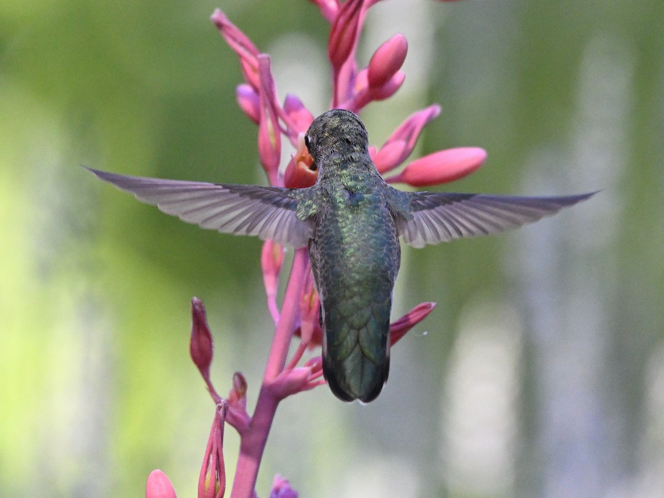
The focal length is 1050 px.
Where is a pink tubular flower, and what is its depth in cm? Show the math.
Pixel: (269, 123)
Edge pixels: (262, 53), (273, 183)
Size in the image = √((273 - 262)² + (183 - 53)²) = 130 px
True size ≈ 2.9 cm
Depth = focal length · true size / size in the image = 1050 · 2.9 / 130 = 23.4 cm
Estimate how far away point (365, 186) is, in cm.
24.2
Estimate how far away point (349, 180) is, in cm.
24.1
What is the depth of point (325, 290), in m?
0.23
